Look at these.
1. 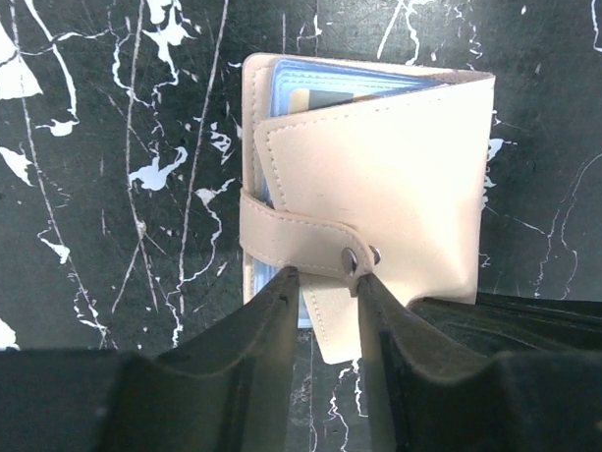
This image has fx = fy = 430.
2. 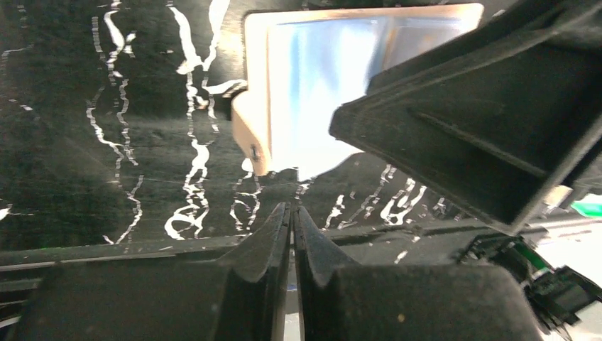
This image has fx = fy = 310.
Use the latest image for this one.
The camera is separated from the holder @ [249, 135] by 0.19 m.
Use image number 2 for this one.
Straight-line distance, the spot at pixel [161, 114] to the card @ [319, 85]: 0.09 m.
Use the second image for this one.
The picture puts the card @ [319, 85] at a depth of 0.19 m.
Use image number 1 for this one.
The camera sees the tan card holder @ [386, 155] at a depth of 0.13 m.
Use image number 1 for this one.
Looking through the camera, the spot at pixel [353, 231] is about 0.14 m away.
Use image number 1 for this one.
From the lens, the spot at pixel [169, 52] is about 0.13 m away.
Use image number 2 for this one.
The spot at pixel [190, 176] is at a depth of 0.21 m.
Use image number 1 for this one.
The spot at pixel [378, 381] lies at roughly 0.08 m from the camera.
